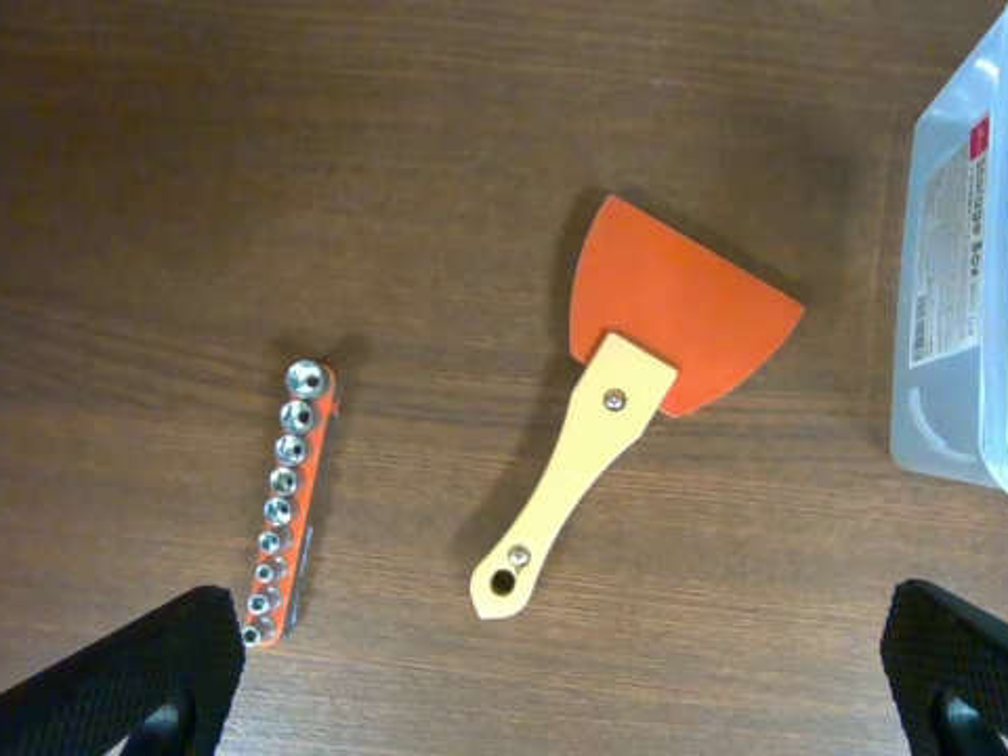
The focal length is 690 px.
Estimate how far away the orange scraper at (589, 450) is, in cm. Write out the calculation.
True span ≈ 17.9 cm
Edge pixels: (491, 619), (707, 251)
Span in pixels = √((707 − 491)² + (619 − 251)²) = 427 px
Distance from the camera = focal length × true span / span in pixels = 690 × 17.9 / 427 = 28.9 cm
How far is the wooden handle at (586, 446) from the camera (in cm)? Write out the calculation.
True span ≈ 12.9 cm
Edge pixels: (483, 619), (644, 351)
Span in pixels = √((644 − 483)² + (619 − 351)²) = 313 px
Distance from the camera = focal length × true span / span in pixels = 690 × 12.9 / 313 = 28.4 cm
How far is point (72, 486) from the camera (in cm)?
30.5
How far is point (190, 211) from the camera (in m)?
0.32
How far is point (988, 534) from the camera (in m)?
0.29
